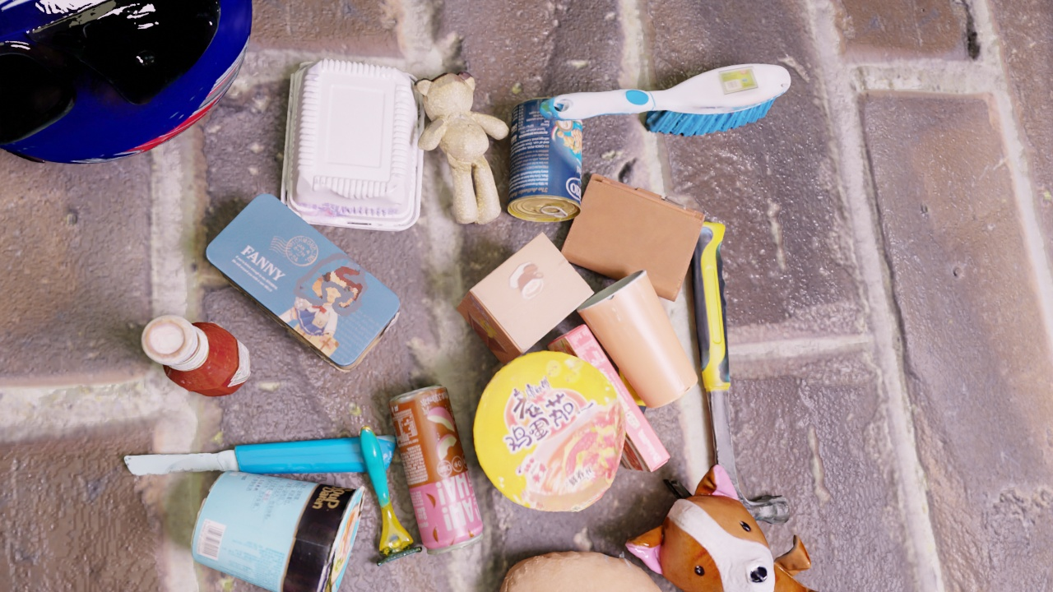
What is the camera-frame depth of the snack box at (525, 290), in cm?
73.4
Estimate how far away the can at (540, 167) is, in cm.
77.9
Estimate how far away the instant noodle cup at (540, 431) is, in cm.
70.5
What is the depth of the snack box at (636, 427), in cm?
74.4
